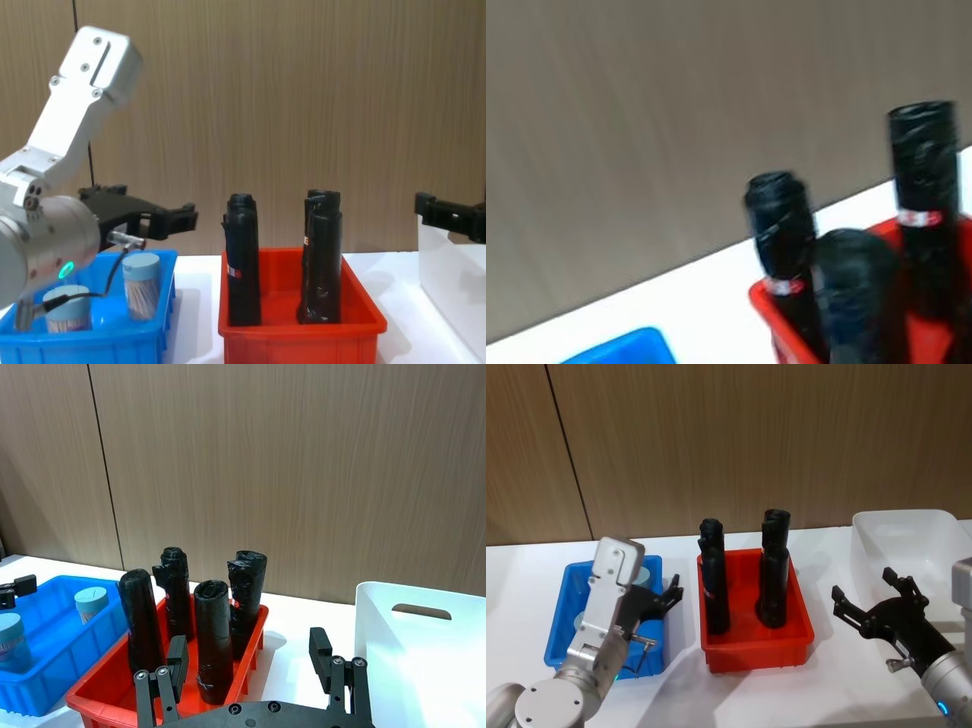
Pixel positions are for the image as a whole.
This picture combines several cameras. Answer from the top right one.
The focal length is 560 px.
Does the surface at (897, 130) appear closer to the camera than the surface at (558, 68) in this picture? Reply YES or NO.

YES

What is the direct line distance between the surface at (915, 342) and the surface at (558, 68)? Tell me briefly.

I'd say 360mm.

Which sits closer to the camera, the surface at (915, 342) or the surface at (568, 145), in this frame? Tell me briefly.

The surface at (915, 342) sits closer.

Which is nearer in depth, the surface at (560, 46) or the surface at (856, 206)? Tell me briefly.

Should be the surface at (560, 46).

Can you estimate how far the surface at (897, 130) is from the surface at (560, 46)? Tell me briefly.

277mm

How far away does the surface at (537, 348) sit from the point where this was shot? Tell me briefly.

The camera is 513mm from the surface at (537, 348).

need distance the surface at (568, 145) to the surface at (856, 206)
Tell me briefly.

311mm or so.

